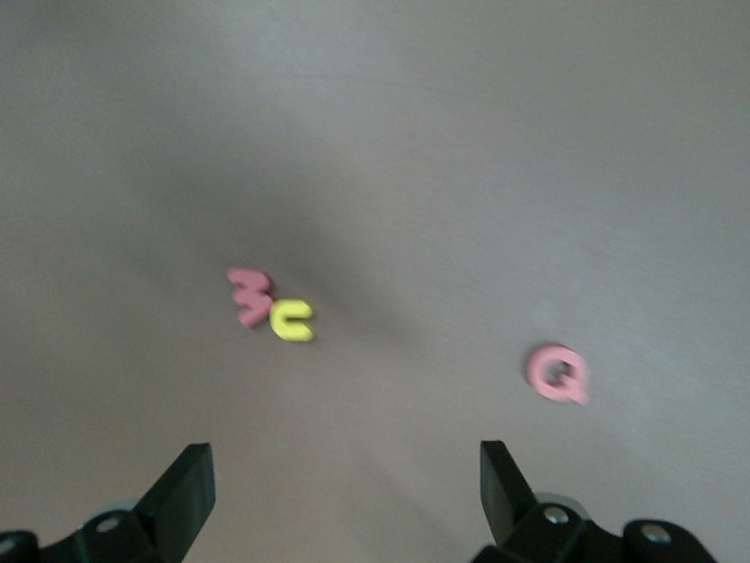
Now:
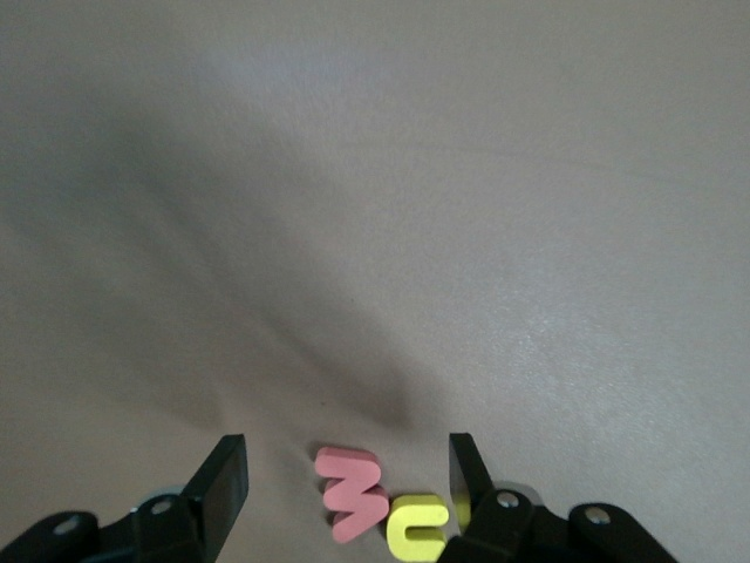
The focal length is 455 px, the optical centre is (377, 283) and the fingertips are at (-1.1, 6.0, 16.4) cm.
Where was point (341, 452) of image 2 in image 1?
[245, 269]
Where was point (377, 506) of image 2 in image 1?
[267, 303]
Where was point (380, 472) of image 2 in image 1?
[269, 283]
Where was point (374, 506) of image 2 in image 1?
[264, 303]
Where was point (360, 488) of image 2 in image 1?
[256, 292]
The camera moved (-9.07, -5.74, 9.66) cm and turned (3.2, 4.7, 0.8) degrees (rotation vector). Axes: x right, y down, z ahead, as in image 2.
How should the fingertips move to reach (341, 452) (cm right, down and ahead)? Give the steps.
Match in image 1: (245, 269)
Lens distortion: small
Without the rotation = (245, 269) rotated by (-3.2, -4.7, -0.8) degrees = (203, 297)
Shift in y = 297 - 452 = -155 px
Pixels from centre = 297 - 283 = 14 px
Depth = (focal length * move down - pixels from centre * move ahead) / shift = (455 * (-5.74) - 14 * 9.66) / (-155) = (-2611.7 - 135.24) / (-155) = -2746.94 / (-155) = 17.7 cm
Right of the camera = (x - centre x) * depth / focal length = (341 - 377) * 17.7 / 455 = -1.4 cm
Down from the camera = (y - centre y) * depth / focal length = (452 - 283) * 17.7 / 455 = 6.6 cm
From the fingertips = (right, down, depth) - fingertips = (-1.4, 6.6, 17.7) - (-1.1, 6.0, 16.4) = (-0.3, 0.6, 1.3) cm
Between the fingers? maybe
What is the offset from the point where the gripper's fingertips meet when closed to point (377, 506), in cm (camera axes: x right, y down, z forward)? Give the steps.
Match in image 1: (267, 303)
Lens distortion: small
Without the rotation = (267, 303) rotated by (-3.2, -4.7, -0.8) degrees = (227, 331)
Shift in y = 331 - 506 = -175 px
Pixels from centre = 331 - 283 = 48 px
Depth = (focal length * move down - pixels from centre * move ahead) / shift = (455 * (-5.74) - 48 * 9.66) / (-175) = (-2611.7 - 463.68) / (-175) = -3075.38 / (-175) = 17.6 cm
Right of the camera = (x - centre x) * depth / focal length = (377 - 377) * 17.6 / 455 = 0.0 cm
Down from the camera = (y - centre y) * depth / focal length = (506 - 283) * 17.6 / 455 = 8.6 cm
From the fingertips = (right, down, depth) - fingertips = (0.0, 8.6, 17.6) - (-1.1, 6.0, 16.4) = (1.1, 2.6, 1.2) cm
Between the fingers? no
